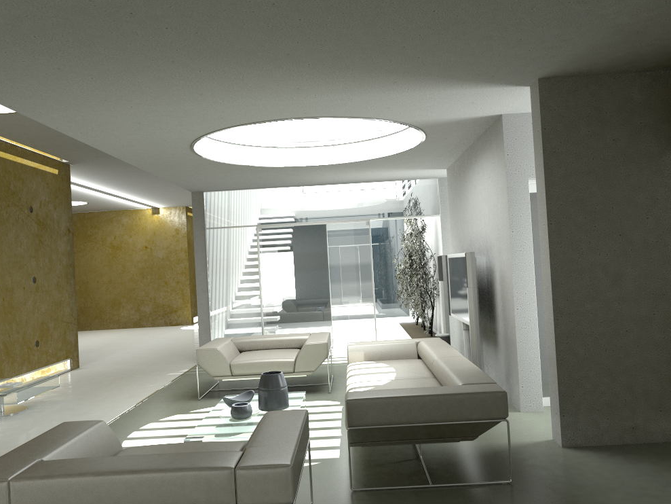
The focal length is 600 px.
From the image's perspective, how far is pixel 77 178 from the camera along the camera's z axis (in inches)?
441

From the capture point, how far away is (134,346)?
12377 mm

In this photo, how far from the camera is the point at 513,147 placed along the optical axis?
5.46 m

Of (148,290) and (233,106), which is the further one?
(148,290)

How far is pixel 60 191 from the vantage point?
31.1 ft

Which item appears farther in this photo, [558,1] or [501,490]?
[501,490]

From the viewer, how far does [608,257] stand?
4.38m

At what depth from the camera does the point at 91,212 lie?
16.8 meters

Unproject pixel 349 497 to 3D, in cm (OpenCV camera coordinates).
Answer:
(8, 149, 366)

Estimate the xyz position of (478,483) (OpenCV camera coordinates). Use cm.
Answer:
(89, 144, 373)

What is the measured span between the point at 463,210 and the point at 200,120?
374 centimetres

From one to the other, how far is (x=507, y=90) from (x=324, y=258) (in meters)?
5.14

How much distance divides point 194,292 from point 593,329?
1409 cm

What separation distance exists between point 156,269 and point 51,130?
9.50m

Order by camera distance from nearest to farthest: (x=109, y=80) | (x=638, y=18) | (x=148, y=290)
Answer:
(x=638, y=18)
(x=109, y=80)
(x=148, y=290)

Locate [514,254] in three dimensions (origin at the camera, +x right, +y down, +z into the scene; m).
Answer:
(1.62, 0.02, 5.44)

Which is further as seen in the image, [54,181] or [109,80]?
[54,181]

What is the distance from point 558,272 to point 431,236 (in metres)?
6.24

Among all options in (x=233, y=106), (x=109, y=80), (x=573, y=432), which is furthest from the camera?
(x=233, y=106)

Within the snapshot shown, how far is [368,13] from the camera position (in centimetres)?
312

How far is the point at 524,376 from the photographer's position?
17.8ft

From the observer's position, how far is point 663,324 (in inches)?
172

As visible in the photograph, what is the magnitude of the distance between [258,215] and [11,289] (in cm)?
358
